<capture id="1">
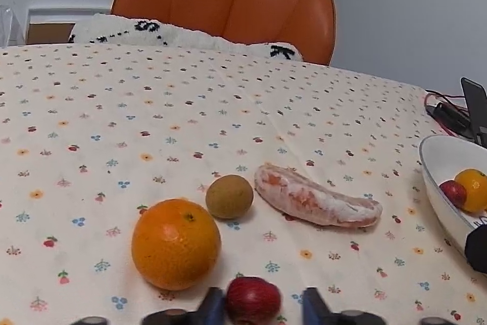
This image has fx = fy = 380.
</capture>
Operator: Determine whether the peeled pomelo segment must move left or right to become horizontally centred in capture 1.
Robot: left
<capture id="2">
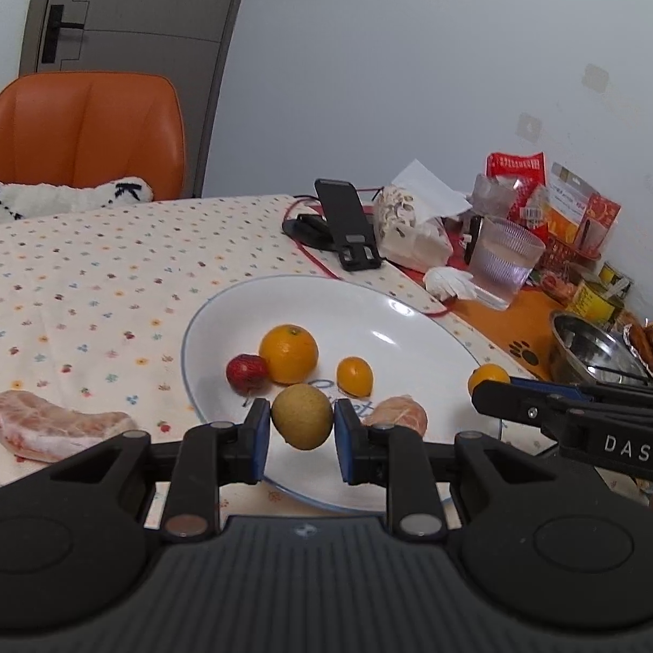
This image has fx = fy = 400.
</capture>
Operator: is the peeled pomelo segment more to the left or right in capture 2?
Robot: left
